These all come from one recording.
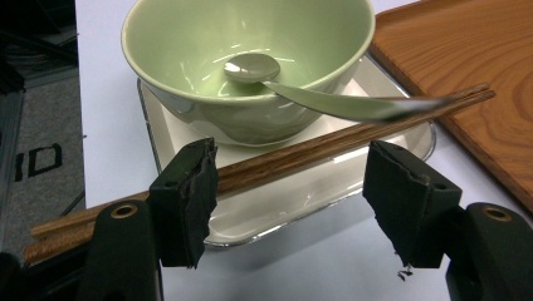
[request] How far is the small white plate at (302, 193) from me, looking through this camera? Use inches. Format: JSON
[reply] {"answer_in": 5.9}
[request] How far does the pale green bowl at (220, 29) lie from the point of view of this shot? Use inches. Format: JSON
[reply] {"answer_in": 7.2}
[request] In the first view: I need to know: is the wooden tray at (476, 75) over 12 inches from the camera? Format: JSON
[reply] {"answer": false}
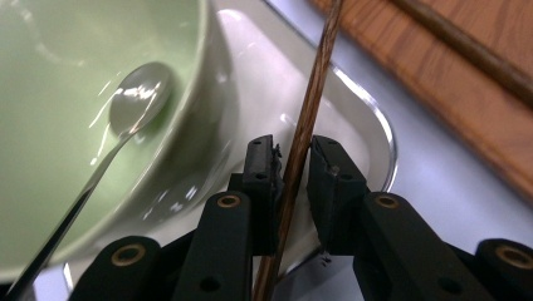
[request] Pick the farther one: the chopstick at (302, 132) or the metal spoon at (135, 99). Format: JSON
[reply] {"answer": "metal spoon"}
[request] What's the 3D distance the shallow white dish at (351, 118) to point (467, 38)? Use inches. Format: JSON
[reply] {"answer_in": 2.1}
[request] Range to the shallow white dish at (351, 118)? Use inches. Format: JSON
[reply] {"answer_in": 4.5}
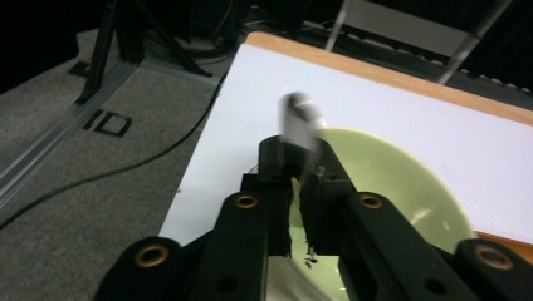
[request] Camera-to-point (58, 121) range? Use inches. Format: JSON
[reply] {"answer_in": 38.0}
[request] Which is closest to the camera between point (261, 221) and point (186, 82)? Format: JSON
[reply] {"answer": "point (261, 221)"}
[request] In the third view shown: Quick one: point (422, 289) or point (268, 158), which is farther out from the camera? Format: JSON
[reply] {"answer": "point (268, 158)"}
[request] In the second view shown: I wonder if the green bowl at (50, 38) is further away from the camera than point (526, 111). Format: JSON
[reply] {"answer": true}
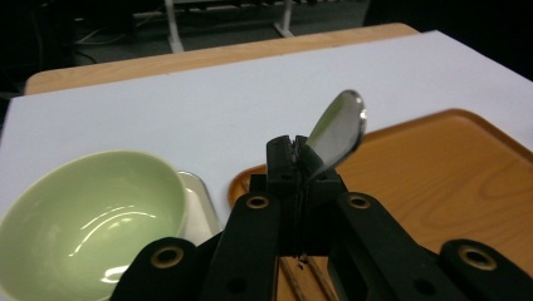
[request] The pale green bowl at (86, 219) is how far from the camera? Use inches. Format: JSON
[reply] {"answer_in": 9.1}
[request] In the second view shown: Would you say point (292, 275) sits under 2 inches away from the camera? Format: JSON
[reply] {"answer": false}
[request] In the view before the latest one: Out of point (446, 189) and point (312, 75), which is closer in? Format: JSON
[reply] {"answer": "point (446, 189)"}
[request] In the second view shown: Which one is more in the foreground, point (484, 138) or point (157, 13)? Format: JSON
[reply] {"answer": "point (484, 138)"}
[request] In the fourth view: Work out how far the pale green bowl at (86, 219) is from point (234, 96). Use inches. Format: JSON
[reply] {"answer_in": 9.5}
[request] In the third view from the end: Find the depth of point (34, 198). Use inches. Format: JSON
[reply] {"answer_in": 4.5}
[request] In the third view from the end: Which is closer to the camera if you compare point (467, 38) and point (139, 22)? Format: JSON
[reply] {"answer": "point (467, 38)"}
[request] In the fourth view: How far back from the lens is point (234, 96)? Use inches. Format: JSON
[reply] {"answer_in": 15.7}
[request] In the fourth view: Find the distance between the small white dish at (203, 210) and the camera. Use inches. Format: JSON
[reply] {"answer_in": 10.6}
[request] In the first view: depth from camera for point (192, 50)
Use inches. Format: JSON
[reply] {"answer_in": 6.9}
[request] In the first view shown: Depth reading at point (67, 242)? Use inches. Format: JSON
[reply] {"answer_in": 3.8}
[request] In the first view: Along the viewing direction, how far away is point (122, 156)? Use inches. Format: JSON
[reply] {"answer_in": 6.7}
